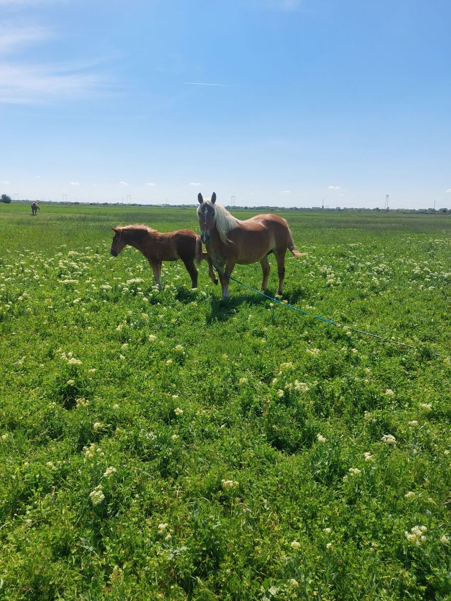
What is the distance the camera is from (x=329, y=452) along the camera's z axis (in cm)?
436

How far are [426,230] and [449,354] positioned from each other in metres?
45.8

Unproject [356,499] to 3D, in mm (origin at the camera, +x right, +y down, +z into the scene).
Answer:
(1466, 2234, 3758)

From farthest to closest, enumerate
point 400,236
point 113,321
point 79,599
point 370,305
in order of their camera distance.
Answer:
1. point 400,236
2. point 370,305
3. point 113,321
4. point 79,599

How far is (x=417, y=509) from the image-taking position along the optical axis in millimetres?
3533

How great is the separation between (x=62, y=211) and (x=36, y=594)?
78.0 meters

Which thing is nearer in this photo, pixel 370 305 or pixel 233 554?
pixel 233 554

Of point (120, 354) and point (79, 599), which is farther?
point (120, 354)

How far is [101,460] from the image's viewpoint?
4211 mm

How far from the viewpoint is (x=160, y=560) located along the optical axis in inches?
122

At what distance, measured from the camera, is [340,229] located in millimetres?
45719

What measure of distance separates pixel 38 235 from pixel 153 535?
89.6 feet

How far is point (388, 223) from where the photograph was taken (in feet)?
206

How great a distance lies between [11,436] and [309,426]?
166 inches

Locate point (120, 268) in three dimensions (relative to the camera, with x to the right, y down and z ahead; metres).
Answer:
(-4.89, -1.49, 15.58)

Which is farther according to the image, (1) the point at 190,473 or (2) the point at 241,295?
(2) the point at 241,295

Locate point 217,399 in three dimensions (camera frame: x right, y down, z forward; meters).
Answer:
(-0.13, 1.68, 5.69)

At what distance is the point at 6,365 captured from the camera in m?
6.57

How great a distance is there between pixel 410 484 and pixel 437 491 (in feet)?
0.94

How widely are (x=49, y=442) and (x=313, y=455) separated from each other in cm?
360

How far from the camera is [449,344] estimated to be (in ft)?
25.1

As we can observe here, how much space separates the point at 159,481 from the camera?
4035mm

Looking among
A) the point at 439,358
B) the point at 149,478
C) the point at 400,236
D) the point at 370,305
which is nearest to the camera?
the point at 149,478
